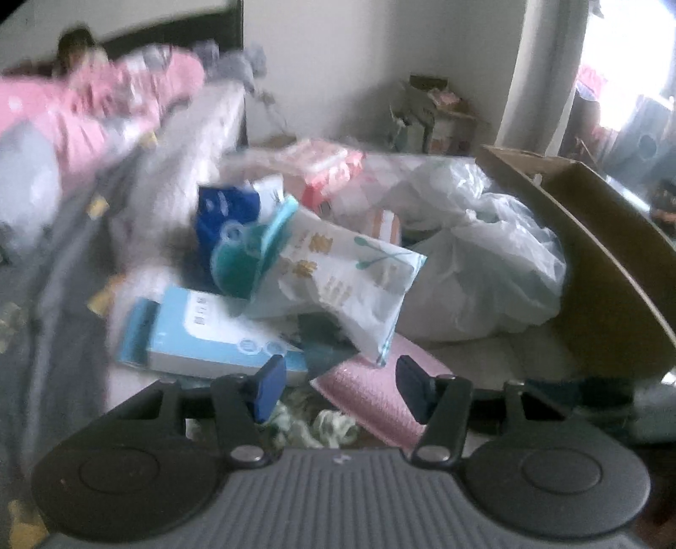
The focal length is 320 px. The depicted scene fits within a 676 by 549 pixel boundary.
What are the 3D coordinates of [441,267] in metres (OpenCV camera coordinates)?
(0.087, -0.017, 0.272)

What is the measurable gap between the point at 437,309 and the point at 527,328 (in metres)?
0.136

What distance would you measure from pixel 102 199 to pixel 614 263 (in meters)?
0.663

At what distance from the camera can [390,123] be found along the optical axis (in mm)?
1704

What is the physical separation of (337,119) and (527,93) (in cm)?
115.9

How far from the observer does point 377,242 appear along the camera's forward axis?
24.4 cm

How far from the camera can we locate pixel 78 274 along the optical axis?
252 mm

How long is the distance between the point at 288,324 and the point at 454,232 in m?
0.169

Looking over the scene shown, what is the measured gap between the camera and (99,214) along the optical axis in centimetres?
33.9

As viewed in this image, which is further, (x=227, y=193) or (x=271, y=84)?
(x=271, y=84)

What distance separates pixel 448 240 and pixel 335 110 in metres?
1.796

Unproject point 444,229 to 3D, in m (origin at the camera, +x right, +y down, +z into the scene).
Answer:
(0.095, -0.055, 0.286)

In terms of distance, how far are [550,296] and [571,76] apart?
5.445ft

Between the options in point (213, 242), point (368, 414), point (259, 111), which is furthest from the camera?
point (259, 111)

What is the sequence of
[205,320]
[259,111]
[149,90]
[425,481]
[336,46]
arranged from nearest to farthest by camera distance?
[425,481] → [205,320] → [149,90] → [336,46] → [259,111]

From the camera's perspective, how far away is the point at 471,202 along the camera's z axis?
0.284 m

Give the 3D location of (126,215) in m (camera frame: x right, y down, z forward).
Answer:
(-0.276, -0.091, 0.324)

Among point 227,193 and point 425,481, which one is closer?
point 425,481

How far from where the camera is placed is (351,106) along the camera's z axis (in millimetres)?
1729

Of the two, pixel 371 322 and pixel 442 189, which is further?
pixel 442 189

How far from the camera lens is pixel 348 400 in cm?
19.2

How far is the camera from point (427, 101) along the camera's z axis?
1526 mm

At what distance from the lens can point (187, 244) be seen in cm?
27.9
